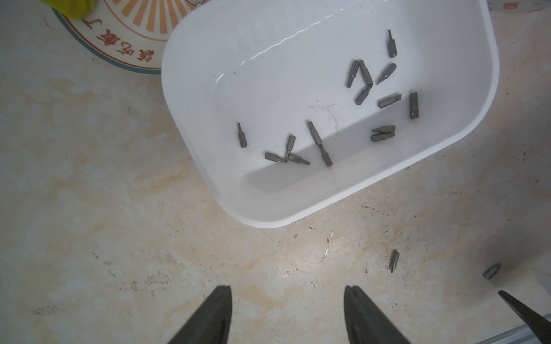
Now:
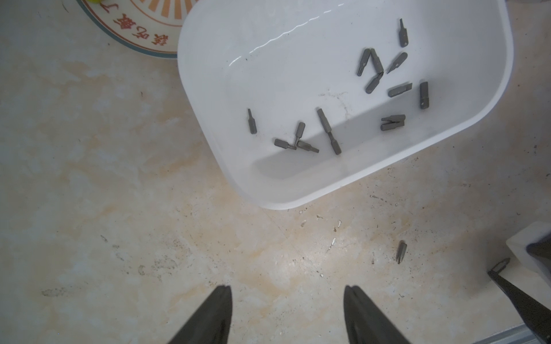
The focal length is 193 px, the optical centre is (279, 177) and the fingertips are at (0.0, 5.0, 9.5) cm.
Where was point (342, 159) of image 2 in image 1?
[333, 171]
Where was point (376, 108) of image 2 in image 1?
[367, 119]
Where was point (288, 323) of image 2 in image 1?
[283, 333]
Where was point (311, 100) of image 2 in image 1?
[301, 112]
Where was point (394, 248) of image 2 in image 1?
[387, 257]
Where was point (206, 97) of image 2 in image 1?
[192, 115]
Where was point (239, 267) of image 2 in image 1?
[233, 279]
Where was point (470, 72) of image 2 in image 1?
[457, 85]
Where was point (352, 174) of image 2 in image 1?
[344, 189]
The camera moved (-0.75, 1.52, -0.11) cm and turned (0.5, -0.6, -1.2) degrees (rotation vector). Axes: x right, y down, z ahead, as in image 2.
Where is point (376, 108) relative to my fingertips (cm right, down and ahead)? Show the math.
In image 1: (367, 119)
Lens distortion: small
Without the rotation = (367, 119) rotated by (-0.5, 0.6, 1.2) degrees = (370, 122)
Parallax in y = 122 − 108 = 14 px
Pixels from centre = 122 − 177 = -55 px
Depth = (focal length × move down − pixels from centre × move ahead) / parallax = (193 × 1.52 − (-55) × (-0.11)) / 14 = (293.36 − 6.05) / 14 = 287.31 / 14 = 20.5 cm
Right of the camera ≈ 10.4 cm
Down from the camera ≈ -6.9 cm
Offset = (right, down, depth) − fingertips = (10.4, -6.9, 20.5) − (0.0, 5.0, 9.5) = (10.4, -11.9, 11.0) cm
If I closed now, would that point be between the fingertips? no
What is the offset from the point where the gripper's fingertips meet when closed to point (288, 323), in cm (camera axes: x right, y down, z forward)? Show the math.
In image 1: (283, 333)
Lens distortion: small
Without the rotation = (283, 333) rotated by (-0.5, 0.6, 1.2) degrees = (282, 336)
Parallax in y = 336 − 323 = 13 px
Pixels from centre = 336 − 177 = 159 px
Depth = (focal length × move down − pixels from centre × move ahead) / parallax = (193 × 1.52 − 159 × (-0.11)) / 13 = (293.36 − (-17.49)) / 13 = 310.85 / 13 = 23.9 cm
Right of the camera ≈ 1.1 cm
Down from the camera ≈ 17.0 cm
Offset = (right, down, depth) − fingertips = (1.1, 17.0, 23.9) − (0.0, 5.0, 9.5) = (1.1, 12.0, 14.4) cm
If I closed now, would that point be between the fingertips? no
